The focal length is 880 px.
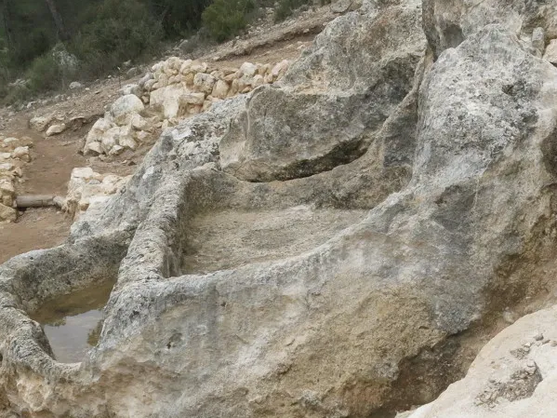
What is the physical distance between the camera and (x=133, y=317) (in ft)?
12.6

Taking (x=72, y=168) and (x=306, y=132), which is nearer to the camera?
(x=306, y=132)

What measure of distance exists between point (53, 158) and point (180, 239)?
27.0 ft

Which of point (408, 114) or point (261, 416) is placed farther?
point (408, 114)

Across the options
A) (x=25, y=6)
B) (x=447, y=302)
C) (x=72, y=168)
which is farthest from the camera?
(x=25, y=6)

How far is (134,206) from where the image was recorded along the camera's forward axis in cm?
614

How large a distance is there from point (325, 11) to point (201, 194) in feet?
30.2

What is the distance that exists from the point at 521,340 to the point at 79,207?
24.7 feet

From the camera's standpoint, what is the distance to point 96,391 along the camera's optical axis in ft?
13.0

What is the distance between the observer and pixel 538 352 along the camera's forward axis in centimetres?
289

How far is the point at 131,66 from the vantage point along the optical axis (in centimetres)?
1668

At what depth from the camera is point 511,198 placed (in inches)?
141

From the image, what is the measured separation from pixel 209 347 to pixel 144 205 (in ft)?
7.65

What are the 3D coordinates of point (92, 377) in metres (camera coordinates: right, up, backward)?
(-0.79, -0.73, -3.92)

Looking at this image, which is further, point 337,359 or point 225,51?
point 225,51

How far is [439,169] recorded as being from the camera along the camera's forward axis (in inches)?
145

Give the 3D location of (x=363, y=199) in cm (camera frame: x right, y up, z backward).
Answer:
(48, 5, -500)

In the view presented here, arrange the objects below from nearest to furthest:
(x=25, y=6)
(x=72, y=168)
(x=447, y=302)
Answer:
(x=447, y=302), (x=72, y=168), (x=25, y=6)

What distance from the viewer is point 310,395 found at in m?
3.59

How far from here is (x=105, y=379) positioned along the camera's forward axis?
12.7ft

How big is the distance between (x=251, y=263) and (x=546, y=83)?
1685 millimetres

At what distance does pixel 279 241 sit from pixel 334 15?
9050mm

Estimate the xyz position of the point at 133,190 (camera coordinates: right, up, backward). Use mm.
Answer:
(-997, 128, -6322)
